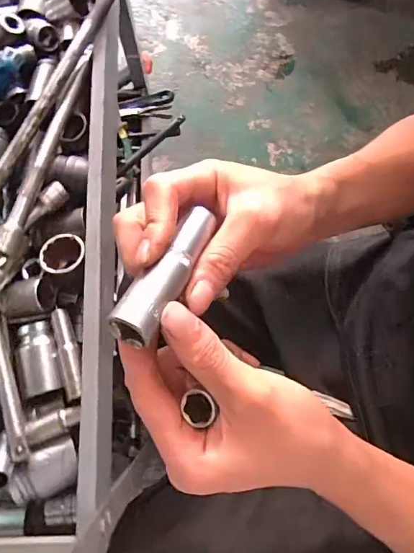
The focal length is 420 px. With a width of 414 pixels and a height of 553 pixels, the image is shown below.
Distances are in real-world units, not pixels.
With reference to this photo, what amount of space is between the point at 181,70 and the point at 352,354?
2.715 ft

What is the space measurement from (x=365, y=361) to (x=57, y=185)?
36.3cm

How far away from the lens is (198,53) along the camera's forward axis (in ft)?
3.34

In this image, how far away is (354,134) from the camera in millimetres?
917

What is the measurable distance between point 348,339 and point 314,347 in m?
0.04

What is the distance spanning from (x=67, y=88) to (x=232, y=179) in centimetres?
29.8

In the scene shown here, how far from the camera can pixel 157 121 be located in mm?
792

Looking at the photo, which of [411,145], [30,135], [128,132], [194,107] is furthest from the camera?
[194,107]

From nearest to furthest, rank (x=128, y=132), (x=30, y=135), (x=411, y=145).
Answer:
(x=411, y=145) → (x=30, y=135) → (x=128, y=132)

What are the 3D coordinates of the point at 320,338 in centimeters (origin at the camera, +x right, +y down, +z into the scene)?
(13.1, 7.0, 50.3)

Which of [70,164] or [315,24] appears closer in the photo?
[70,164]

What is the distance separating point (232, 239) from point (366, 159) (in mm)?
158

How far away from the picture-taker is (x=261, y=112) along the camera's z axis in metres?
0.97

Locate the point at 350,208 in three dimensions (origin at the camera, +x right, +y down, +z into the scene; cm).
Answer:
(9.8, -4.8, 28.8)

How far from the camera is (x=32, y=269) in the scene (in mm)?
397

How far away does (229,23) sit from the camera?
1038mm

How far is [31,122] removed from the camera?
1.303 ft

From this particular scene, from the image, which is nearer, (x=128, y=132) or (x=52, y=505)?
(x=52, y=505)

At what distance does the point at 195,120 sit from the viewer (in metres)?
0.97

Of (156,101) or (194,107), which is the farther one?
(194,107)

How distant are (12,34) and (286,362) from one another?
1.659 feet

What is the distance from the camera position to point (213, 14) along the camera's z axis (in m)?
1.04

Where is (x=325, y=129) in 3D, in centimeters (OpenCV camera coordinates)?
(27.7, -34.4, 95.8)
